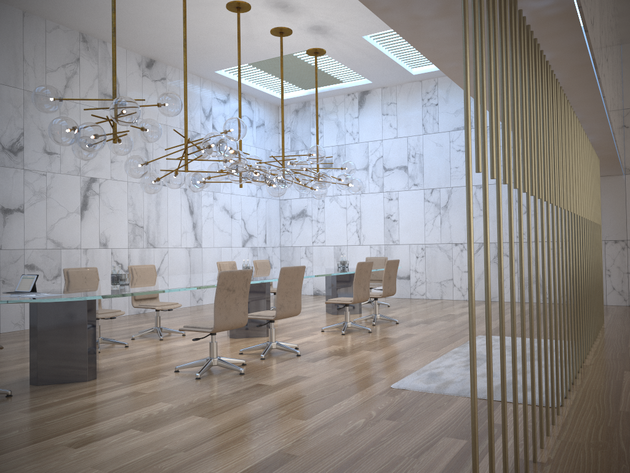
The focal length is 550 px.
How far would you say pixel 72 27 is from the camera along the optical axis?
30.3ft

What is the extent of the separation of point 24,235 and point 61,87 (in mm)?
2558

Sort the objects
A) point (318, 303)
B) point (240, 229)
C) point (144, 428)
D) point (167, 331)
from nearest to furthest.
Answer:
point (144, 428)
point (167, 331)
point (318, 303)
point (240, 229)

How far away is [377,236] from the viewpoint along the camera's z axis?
13.0 m

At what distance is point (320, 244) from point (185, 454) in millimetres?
10775

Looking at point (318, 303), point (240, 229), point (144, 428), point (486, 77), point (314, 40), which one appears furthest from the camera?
point (240, 229)

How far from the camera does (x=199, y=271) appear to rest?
465 inches

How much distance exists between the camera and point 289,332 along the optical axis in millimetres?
7735

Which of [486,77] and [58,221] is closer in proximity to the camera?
[486,77]

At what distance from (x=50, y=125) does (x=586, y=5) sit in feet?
14.9

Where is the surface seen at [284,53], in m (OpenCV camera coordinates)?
(-0.59, -3.57, 10.63)

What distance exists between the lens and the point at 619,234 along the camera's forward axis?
10.4 m

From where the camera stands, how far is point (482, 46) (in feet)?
7.17

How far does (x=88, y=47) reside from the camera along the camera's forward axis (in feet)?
31.5

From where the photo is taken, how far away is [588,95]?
482 centimetres

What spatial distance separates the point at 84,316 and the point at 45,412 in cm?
113

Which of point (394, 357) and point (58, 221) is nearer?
point (394, 357)

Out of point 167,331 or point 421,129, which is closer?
point 167,331

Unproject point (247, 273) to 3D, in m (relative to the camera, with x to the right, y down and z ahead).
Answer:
(-0.66, 0.36, 5.37)

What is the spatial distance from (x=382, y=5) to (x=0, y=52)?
7.53m

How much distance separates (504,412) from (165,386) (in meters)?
3.28

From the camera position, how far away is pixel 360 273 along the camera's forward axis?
757 cm

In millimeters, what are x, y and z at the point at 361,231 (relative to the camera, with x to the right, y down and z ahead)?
(1129, -112, 13264)
